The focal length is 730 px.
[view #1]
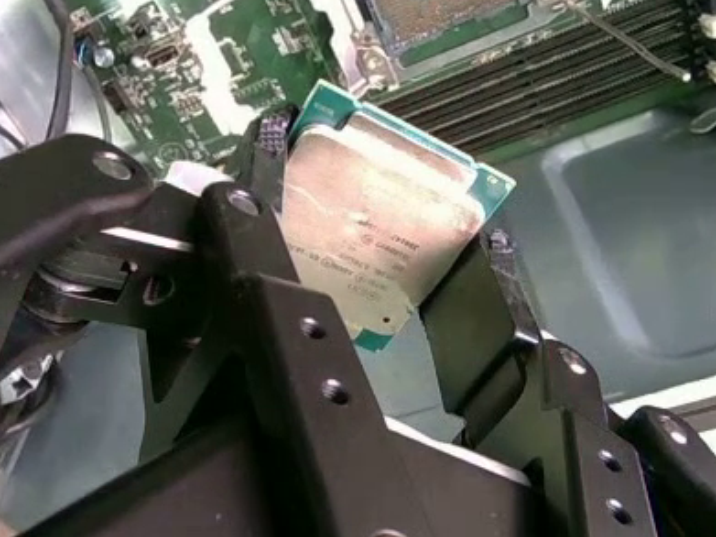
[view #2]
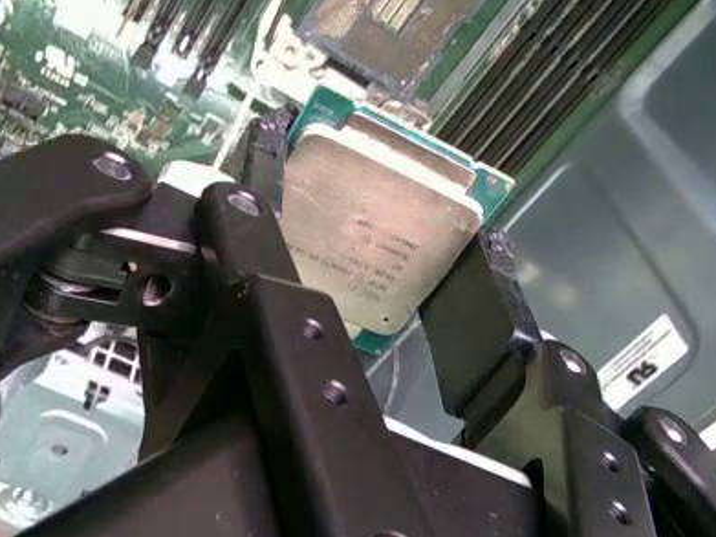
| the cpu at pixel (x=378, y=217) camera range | 0.146 m |
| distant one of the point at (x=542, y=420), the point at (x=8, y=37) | The point at (x=8, y=37) |
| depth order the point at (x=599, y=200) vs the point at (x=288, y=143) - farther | The point at (x=599, y=200) |
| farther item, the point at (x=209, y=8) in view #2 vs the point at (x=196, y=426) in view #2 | The point at (x=209, y=8) in view #2 |
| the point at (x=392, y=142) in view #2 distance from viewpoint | 0.146 m |
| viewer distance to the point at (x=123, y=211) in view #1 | 0.103 m |
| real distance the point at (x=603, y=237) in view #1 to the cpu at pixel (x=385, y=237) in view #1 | 0.142 m |
